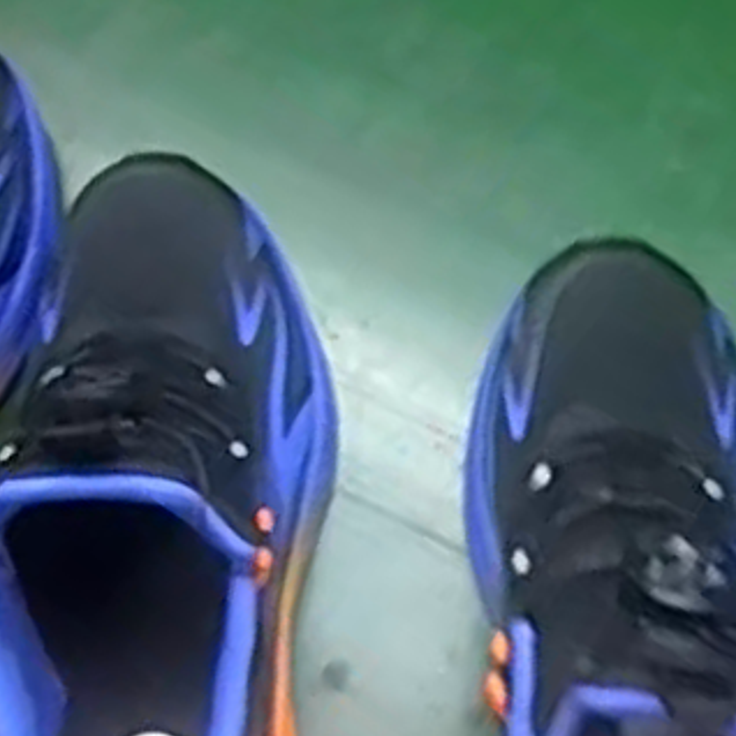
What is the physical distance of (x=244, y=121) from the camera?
1.900 ft

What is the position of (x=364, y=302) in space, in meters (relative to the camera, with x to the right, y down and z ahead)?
(-0.001, -0.023, 0.553)

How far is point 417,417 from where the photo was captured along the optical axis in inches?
21.24

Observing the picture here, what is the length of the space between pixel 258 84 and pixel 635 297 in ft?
0.578

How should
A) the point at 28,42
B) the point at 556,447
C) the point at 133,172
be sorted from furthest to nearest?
the point at 28,42 > the point at 133,172 > the point at 556,447

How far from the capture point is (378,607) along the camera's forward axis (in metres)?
0.515

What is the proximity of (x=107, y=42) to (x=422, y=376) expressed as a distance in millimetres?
183

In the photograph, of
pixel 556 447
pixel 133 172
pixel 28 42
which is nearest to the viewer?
pixel 556 447

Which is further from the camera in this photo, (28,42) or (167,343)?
(28,42)

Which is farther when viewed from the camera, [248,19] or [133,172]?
[248,19]

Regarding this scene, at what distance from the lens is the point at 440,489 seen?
0.529m

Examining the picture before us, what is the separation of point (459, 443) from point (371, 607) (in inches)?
2.55

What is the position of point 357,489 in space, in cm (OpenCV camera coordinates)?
(-0.4, 4.2, 53.2)

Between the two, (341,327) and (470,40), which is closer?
(341,327)

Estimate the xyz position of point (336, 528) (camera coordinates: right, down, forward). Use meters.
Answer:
(-0.011, 0.055, 0.529)

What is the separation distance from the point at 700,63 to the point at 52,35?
0.808ft

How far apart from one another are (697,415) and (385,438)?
109 millimetres

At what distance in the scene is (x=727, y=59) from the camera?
0.591 meters

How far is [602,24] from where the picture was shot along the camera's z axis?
602mm

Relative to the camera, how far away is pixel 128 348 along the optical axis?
18.64 inches

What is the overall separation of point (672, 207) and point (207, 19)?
19.1cm

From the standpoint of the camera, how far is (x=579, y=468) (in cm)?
45.1

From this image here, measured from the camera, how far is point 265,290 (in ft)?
1.661
